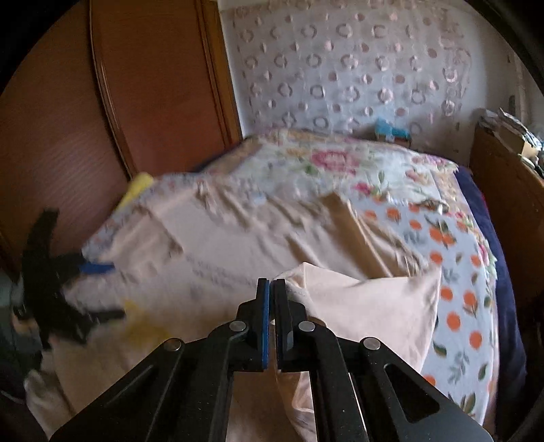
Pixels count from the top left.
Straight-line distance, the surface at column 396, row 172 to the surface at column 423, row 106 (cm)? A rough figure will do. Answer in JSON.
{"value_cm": 108}
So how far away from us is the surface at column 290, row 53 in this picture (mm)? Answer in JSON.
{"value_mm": 1318}
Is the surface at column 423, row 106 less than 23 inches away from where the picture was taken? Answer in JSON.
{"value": false}
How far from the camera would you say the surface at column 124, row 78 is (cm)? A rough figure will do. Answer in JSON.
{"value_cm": 51}
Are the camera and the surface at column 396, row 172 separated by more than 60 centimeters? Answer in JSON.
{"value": true}
